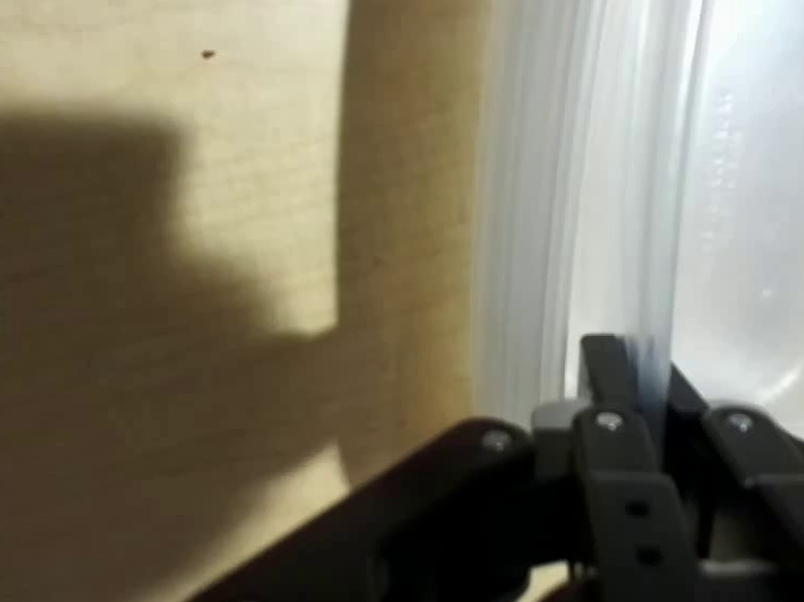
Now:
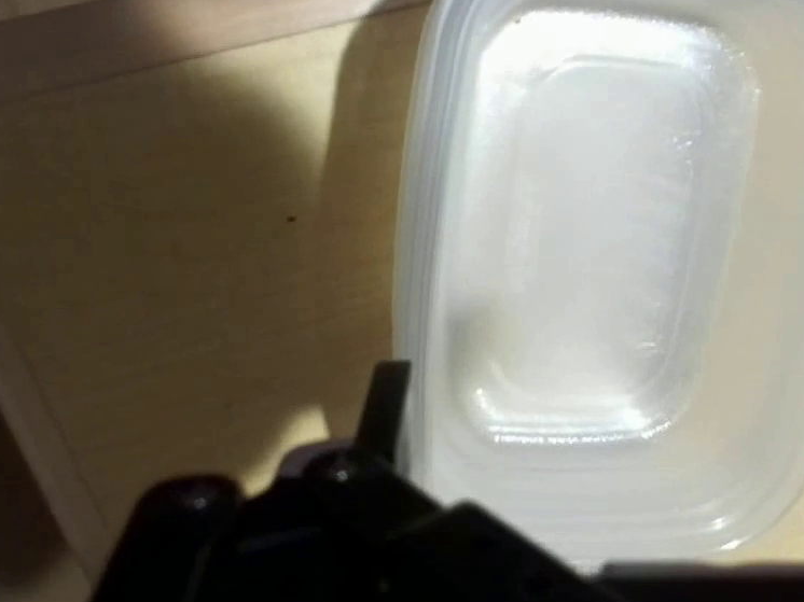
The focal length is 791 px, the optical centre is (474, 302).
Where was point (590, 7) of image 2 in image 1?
out of view
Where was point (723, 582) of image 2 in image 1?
on the gripper
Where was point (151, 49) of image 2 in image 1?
out of view
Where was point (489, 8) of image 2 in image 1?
out of view
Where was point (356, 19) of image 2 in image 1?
out of view
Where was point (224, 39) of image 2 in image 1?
out of view
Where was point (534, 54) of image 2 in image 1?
out of view
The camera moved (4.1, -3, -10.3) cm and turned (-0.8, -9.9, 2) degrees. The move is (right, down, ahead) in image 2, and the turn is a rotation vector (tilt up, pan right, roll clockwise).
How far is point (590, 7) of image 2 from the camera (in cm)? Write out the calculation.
Same point in image 1: out of view, so can't triangulate
Depth ≈ 27.1 cm
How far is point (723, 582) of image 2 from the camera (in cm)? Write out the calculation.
Same point in image 1: it moves with the camera, so can't triangulate
Depth ≈ 9.4 cm
